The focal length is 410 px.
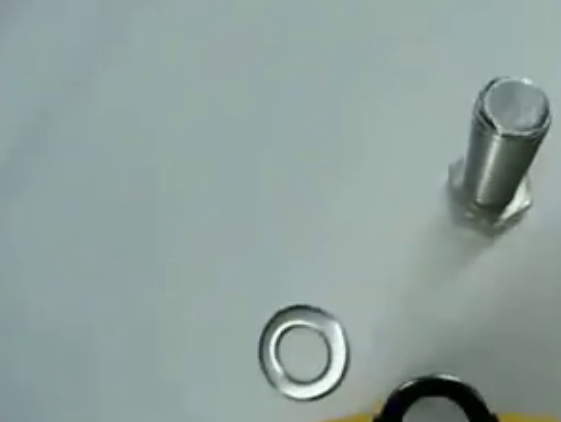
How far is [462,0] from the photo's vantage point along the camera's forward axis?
0.558 feet

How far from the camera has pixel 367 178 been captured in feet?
0.523

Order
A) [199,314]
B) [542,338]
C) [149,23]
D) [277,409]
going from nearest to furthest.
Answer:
1. [542,338]
2. [277,409]
3. [199,314]
4. [149,23]

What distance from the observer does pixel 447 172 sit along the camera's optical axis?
14.7 cm

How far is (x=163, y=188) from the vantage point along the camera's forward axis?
0.649ft

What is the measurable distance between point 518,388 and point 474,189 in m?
0.075

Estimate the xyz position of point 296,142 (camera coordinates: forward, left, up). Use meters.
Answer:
(0.176, -0.006, 0.030)

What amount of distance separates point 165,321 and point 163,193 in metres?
0.060

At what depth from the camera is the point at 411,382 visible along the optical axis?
0.417 ft

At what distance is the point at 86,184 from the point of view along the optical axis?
0.733 ft

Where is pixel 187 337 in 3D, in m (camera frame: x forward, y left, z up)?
(0.171, 0.044, -0.053)

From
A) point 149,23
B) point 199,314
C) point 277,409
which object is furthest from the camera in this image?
point 149,23

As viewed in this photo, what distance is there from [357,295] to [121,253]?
0.124 meters

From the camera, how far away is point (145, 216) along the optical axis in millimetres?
197

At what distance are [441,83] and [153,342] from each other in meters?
0.174

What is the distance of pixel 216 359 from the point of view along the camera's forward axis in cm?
16.3

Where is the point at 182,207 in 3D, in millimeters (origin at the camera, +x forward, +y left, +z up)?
(190, 48, 2)

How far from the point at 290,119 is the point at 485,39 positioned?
0.098 metres

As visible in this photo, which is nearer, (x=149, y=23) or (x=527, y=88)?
(x=527, y=88)

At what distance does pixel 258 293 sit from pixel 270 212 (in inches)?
1.31

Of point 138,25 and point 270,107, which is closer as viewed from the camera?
point 270,107

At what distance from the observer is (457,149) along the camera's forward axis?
5.87 inches

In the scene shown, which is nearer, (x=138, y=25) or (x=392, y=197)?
(x=392, y=197)
